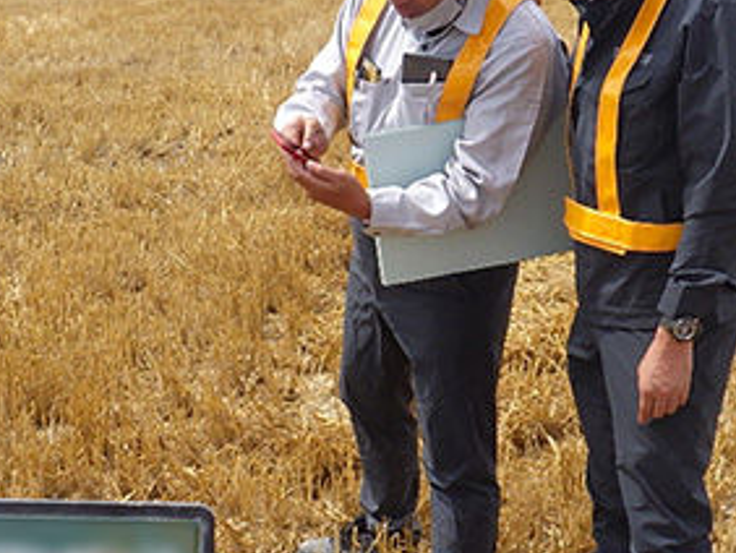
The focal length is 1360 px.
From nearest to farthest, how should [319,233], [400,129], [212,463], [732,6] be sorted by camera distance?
[732,6] → [400,129] → [212,463] → [319,233]

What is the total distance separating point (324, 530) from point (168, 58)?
9656 mm

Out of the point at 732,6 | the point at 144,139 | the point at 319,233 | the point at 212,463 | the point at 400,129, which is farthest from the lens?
the point at 144,139

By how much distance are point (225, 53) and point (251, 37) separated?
0.99m

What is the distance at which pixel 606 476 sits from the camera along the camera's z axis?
3.37 metres

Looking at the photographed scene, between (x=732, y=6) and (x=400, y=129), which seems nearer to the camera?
(x=732, y=6)

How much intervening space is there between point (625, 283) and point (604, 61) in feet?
1.66

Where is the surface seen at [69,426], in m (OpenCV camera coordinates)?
(-1.13, 0.57, 5.14)

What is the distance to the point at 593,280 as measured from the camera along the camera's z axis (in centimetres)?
316

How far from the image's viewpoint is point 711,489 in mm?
4589

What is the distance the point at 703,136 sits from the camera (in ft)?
9.37

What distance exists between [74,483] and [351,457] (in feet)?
3.26

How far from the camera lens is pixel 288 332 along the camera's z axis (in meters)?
6.27

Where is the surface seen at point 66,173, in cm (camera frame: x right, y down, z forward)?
(-199, -68, 901)

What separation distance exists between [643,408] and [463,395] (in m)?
0.85

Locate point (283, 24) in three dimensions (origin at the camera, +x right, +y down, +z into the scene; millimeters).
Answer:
(-985, -2920, 15916)

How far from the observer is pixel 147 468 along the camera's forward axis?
4.82 m

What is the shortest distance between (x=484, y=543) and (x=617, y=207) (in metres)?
1.19

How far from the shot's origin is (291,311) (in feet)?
21.2

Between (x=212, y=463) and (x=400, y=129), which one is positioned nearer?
(x=400, y=129)

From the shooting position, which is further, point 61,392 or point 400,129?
point 61,392

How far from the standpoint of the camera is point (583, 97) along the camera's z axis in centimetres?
316

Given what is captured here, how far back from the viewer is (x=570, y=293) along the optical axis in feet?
22.5
